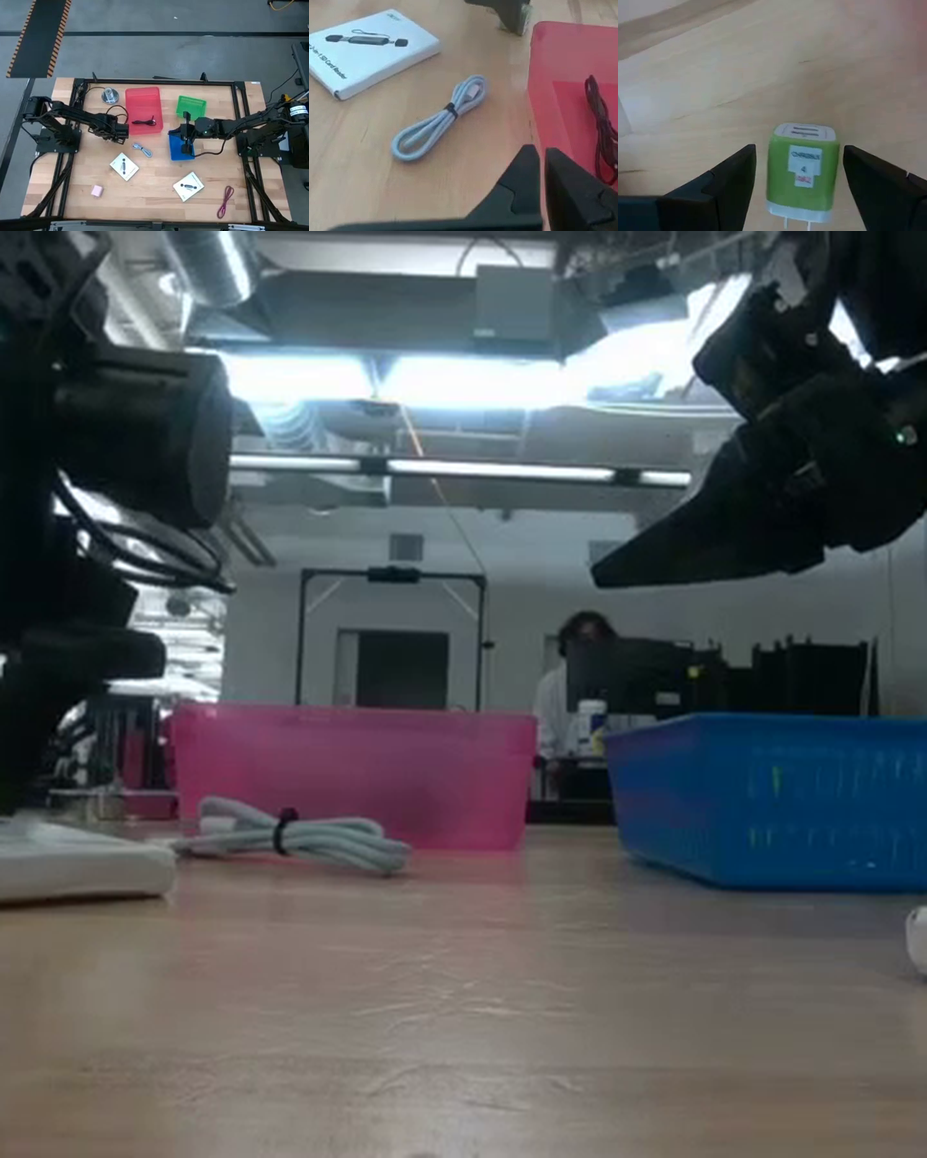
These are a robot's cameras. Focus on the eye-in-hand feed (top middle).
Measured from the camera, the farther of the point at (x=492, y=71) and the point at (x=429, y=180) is the point at (x=492, y=71).
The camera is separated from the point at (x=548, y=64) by 31.7 cm.
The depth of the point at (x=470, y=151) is 26.5 cm.
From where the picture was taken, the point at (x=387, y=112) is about 29.2 cm away.
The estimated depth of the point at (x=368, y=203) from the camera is 23.3 cm.
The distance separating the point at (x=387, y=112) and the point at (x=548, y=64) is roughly 16.5 cm.
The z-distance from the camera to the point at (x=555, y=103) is 22.0 cm.
